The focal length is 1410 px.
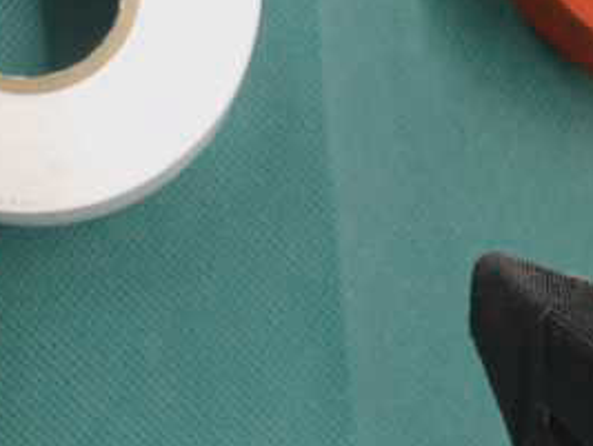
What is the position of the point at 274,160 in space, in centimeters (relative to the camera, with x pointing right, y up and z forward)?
(-0.4, 1.1, 24.6)

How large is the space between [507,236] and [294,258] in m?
0.037

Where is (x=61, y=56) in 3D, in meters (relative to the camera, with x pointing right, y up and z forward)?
(-0.041, 0.029, 0.244)

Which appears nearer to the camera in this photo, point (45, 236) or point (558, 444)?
point (558, 444)

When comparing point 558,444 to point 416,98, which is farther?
point 416,98

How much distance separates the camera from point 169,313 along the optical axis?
241 millimetres

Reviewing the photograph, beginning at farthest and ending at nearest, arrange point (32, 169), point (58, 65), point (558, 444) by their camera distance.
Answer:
point (58, 65)
point (32, 169)
point (558, 444)

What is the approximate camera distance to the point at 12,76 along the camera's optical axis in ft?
0.795

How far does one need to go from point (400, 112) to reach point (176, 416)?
0.216 ft

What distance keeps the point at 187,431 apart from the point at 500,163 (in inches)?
2.83

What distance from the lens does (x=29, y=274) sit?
23.9 centimetres

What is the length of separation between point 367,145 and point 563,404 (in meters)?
0.115

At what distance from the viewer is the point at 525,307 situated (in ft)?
0.485

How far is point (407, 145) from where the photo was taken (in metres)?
0.249

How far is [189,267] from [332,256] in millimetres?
25

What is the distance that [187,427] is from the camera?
23.9cm

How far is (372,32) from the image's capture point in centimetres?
25.1

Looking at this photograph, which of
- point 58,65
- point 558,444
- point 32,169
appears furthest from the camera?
point 58,65

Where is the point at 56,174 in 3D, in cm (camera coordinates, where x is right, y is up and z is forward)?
(-3.8, 0.8, 22.3)

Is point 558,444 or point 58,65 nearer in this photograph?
point 558,444

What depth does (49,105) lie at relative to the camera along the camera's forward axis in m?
0.224

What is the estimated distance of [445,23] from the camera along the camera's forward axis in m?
0.253
